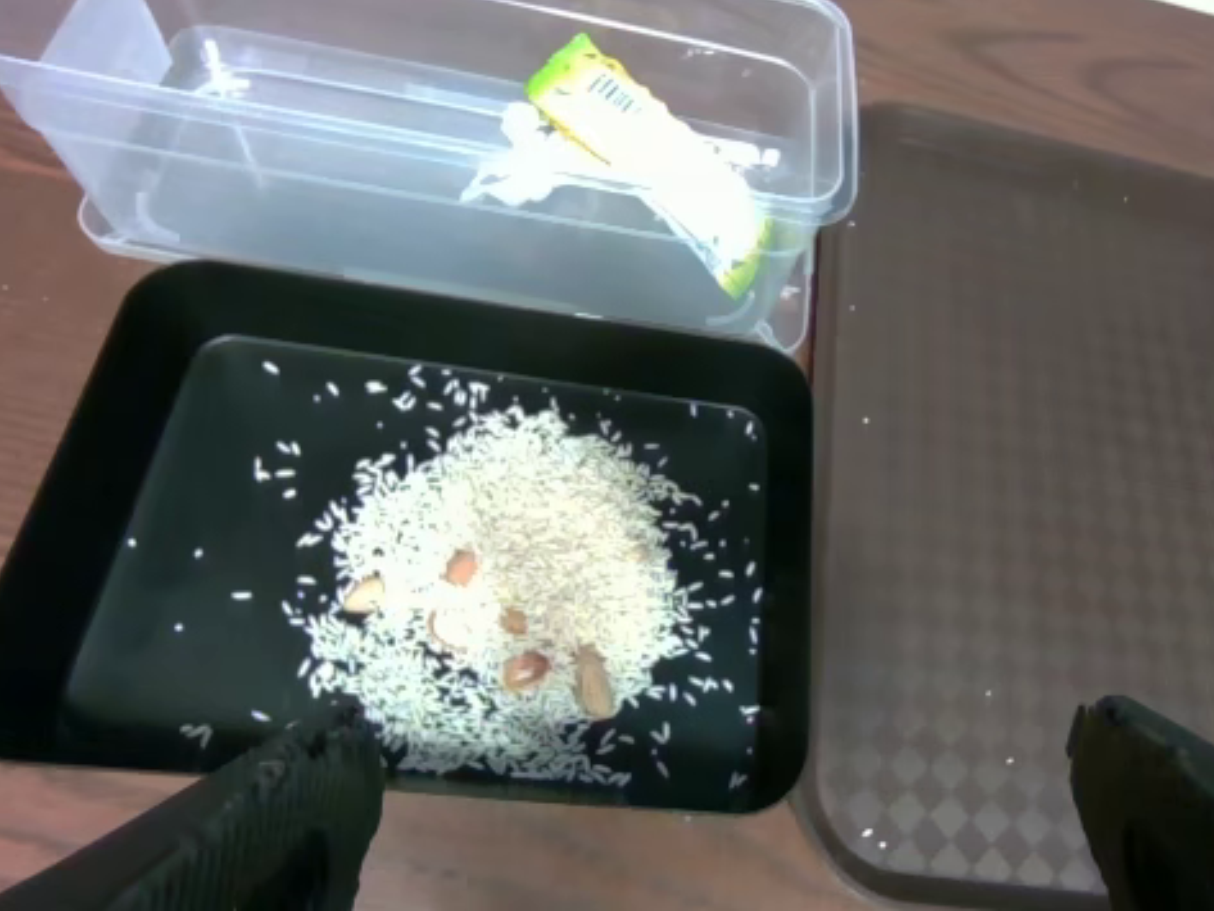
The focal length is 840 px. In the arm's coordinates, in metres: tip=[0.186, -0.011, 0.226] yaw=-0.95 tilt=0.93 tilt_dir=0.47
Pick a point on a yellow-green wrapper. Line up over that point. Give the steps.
Yellow-green wrapper: pixel (650, 155)
Going straight down, the gripper lands at: (582, 823)
Offset right in the picture ≈ 0.004 m
Offset up in the picture ≈ 0.280 m
Picture right, in the arm's axes = (cos(yaw), sin(yaw)) = (cos(-0.95), sin(-0.95)) = (0.582, -0.813)
Picture up, in the arm's axes = (-sin(yaw), cos(yaw)) = (0.813, 0.582)
Move = offset right × picture right + offset up × picture up = 0.004 × (0.582, -0.813) + 0.280 × (0.813, 0.582) = (0.230, 0.160) m
New position = tip + move = (0.186, -0.011) + (0.230, 0.160) = (0.416, 0.149) m
Length of the move = √(0.230² + 0.160²) = 0.280 m
Lined up already (within 0.02 m)? 0.280 ≥ 0.02, so no
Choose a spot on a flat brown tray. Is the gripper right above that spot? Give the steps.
Flat brown tray: pixel (1099, 450)
Going straight down, the gripper lands at: (582, 823)
Offset right in the picture ≈ 0.241 m
Offset up in the picture ≈ 0.174 m
Picture right, in the arm's axes = (cos(yaw), sin(yaw)) = (cos(-0.95), sin(-0.95)) = (0.582, -0.813)
Picture up, in the arm's axes = (-sin(yaw), cos(yaw)) = (0.813, 0.582)
Move = offset right × picture right + offset up × picture up = 0.241 × (0.582, -0.813) + 0.174 × (0.813, 0.582) = (0.282, -0.095) m
New position = tip + move = (0.186, -0.011) + (0.282, -0.095) = (0.468, -0.106) m
Length of the move = √(0.282² + (-0.095)²) = 0.298 m
Lined up (within 0.02 m)? 0.298 ≥ 0.02, so no
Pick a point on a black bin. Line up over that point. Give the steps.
Black bin: pixel (101, 553)
Going straight down, the gripper lands at: (582, 823)
Offset right in the picture ≈ -0.183 m
Offset up in the picture ≈ 0.086 m
Picture right, in the arm's axes = (cos(yaw), sin(yaw)) = (cos(-0.95), sin(-0.95)) = (0.582, -0.813)
Picture up, in the arm's axes = (-sin(yaw), cos(yaw)) = (0.813, 0.582)
Move = offset right × picture right + offset up × picture up = -0.183 × (0.582, -0.813) + 0.086 × (0.813, 0.582) = (-0.037, 0.199) m
New position = tip + move = (0.186, -0.011) + (-0.037, 0.199) = (0.149, 0.188) m
Length of the move = √((-0.037)² + 0.199²) = 0.202 m
Lined up already (within 0.02 m)? 0.202 ≥ 0.02, so no
